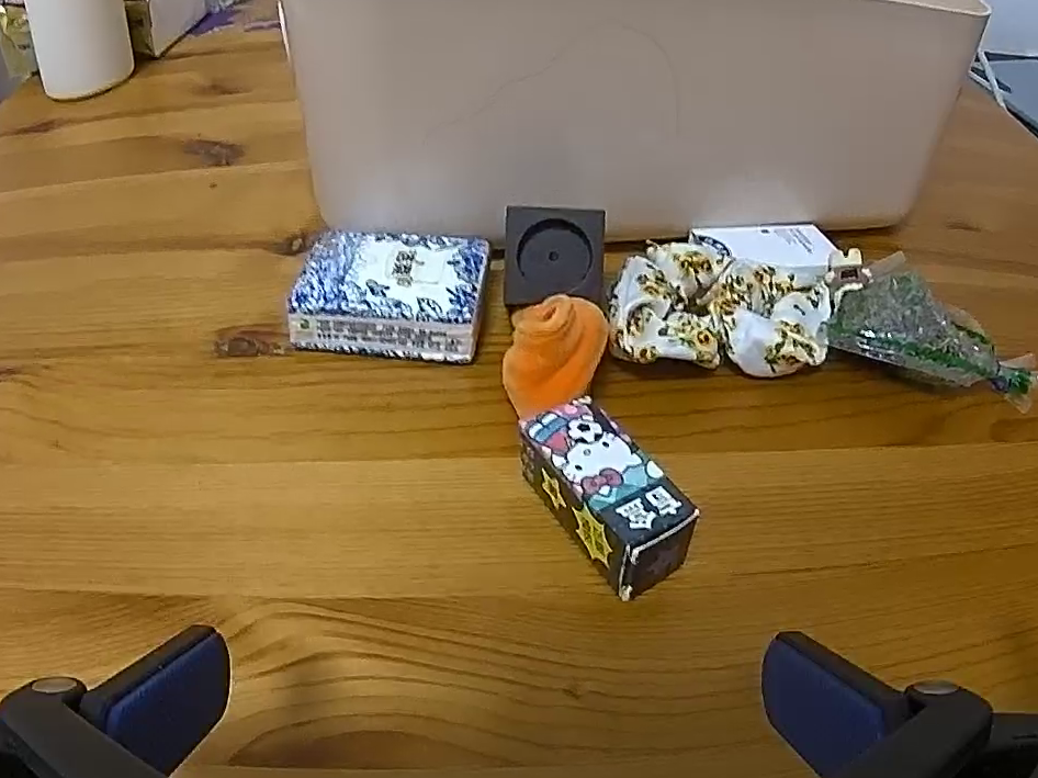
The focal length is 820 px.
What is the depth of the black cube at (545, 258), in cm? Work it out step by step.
Physical size ≈ 3.2 cm
Edge pixels: (505, 258), (604, 258)
Size in pixels = 604 − 505 = 99 px
Distance from the camera = focal length × physical size / size in pixels = 820 × 3.2 / 99 = 26.5 cm
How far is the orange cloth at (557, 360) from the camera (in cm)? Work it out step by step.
Physical size ≈ 2.9 cm
Edge pixels: (533, 302), (574, 399)
Size in pixels = √((574 − 533)² + (399 − 302)²) = 105 px
Distance from the camera = focal length × physical size / size in pixels = 820 × 2.9 / 105 = 22.6 cm
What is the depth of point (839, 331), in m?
0.259
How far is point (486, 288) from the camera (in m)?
0.278
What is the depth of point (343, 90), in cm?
24.4
